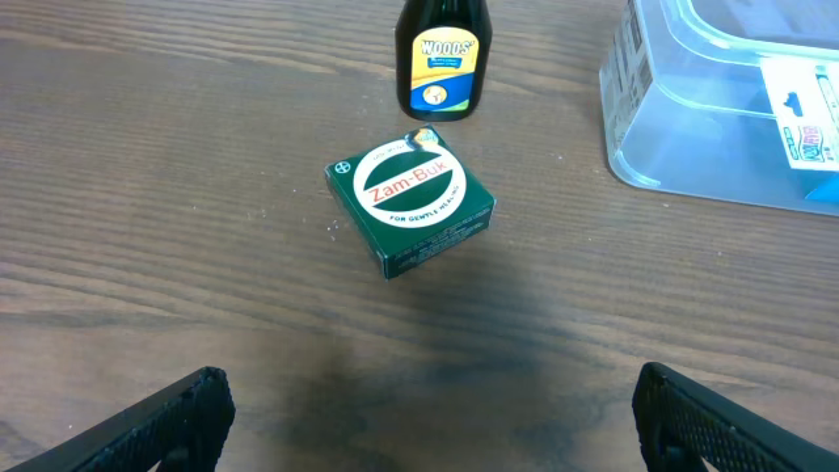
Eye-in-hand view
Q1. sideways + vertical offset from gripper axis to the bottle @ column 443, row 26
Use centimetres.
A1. Right by 1.1 centimetres; up by 7.3 centimetres

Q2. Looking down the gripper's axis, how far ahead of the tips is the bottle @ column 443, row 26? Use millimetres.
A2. About 173 millimetres

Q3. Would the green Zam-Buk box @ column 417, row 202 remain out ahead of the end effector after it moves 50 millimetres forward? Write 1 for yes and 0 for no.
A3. 1

